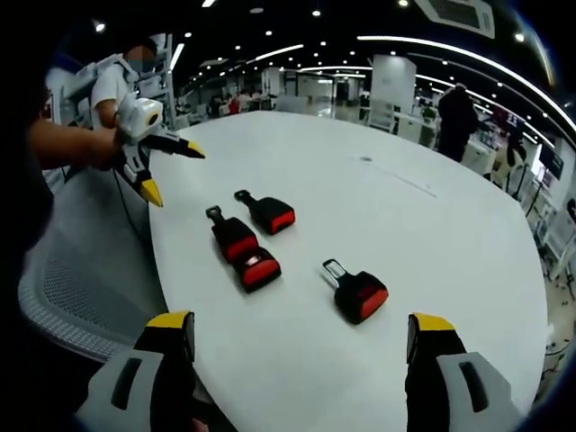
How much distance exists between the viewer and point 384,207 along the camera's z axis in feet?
1.20

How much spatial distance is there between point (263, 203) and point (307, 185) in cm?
14.3

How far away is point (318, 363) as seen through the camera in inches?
6.16

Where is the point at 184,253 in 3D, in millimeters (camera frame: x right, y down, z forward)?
(-180, 50, 272)

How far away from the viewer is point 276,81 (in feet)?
15.02

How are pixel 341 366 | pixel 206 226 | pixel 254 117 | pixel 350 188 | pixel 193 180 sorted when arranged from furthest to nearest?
1. pixel 254 117
2. pixel 193 180
3. pixel 350 188
4. pixel 206 226
5. pixel 341 366

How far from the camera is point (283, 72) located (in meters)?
4.41

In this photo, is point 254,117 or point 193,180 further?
point 254,117

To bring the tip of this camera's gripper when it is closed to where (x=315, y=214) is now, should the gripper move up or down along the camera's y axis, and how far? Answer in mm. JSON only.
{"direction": "up", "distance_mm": 76}

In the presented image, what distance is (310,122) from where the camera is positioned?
106.5cm

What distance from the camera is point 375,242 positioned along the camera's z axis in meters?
0.29

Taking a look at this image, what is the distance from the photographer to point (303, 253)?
276 millimetres

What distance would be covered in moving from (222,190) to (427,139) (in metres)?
3.25

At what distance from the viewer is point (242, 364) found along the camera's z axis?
154mm

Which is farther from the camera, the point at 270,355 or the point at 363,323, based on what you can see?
the point at 363,323

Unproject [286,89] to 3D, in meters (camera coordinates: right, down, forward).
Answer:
(-0.231, -4.037, 4.779)

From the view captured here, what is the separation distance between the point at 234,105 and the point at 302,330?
17.666 ft

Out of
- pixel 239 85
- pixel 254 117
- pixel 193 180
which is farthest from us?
pixel 239 85

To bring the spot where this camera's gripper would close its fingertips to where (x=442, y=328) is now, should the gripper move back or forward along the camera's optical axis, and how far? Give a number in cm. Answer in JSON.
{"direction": "back", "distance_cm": 7.1}

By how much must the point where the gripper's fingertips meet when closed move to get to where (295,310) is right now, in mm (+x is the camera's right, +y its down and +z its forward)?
(-2, 41, 82)

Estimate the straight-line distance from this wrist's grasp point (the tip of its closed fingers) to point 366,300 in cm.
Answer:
9.8

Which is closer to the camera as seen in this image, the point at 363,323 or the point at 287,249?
the point at 363,323

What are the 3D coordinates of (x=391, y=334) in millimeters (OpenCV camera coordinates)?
(113, 130, 174)

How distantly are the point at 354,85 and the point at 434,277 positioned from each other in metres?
5.87

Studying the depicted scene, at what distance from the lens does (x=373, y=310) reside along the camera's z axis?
0.19 metres

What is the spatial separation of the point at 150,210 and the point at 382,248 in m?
0.51

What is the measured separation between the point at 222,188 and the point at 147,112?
0.26 metres
